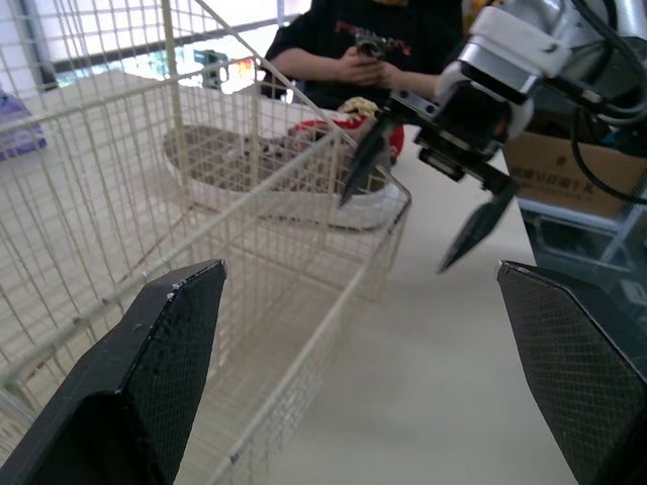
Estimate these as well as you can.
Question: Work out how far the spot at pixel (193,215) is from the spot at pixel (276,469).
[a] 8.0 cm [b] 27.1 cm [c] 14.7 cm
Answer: b

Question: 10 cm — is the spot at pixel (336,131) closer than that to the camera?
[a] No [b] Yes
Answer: a

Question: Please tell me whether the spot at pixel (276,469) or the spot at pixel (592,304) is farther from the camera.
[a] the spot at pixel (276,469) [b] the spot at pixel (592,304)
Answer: a

